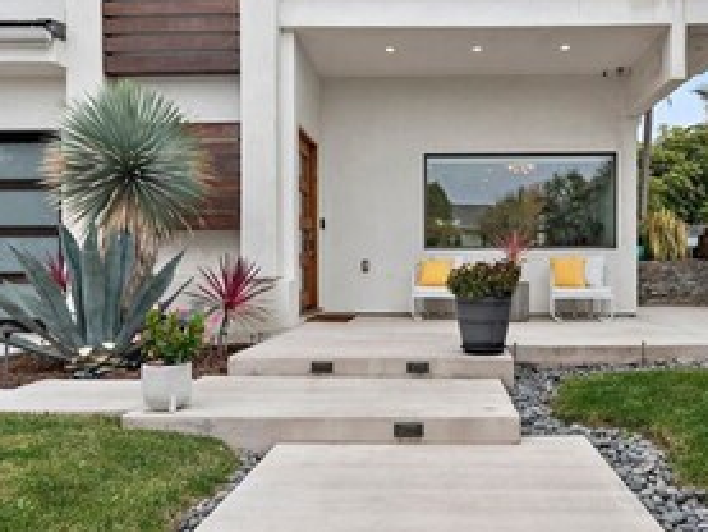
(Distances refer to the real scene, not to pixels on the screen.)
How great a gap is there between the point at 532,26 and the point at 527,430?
4962 millimetres

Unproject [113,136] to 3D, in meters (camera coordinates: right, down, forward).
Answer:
(-2.05, -1.12, 6.52)

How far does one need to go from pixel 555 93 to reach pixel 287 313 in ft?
15.9

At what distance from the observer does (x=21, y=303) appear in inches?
239

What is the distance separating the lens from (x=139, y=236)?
665cm

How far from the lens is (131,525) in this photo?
276cm

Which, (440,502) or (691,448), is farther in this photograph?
(691,448)

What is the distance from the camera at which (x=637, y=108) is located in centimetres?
900

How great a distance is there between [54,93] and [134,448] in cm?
659

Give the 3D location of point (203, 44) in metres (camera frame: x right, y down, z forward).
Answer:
(-1.55, -2.34, 7.84)

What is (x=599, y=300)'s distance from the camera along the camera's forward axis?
895cm

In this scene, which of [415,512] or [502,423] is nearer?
[415,512]

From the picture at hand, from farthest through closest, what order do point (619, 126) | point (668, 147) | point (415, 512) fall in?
point (668, 147), point (619, 126), point (415, 512)

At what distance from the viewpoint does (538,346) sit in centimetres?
608

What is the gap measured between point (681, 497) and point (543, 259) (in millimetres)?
6618

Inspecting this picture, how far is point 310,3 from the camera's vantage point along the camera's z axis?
7742 millimetres

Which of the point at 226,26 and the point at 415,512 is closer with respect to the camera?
the point at 415,512

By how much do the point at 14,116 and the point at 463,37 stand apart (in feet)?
17.7

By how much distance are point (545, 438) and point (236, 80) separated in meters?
5.53

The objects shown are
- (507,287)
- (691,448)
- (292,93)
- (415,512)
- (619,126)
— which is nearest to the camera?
(415,512)

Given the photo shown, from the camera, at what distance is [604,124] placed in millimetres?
9424

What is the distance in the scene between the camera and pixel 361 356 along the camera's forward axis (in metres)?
5.38

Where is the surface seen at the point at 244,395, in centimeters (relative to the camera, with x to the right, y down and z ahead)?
(-67, 82, 463)
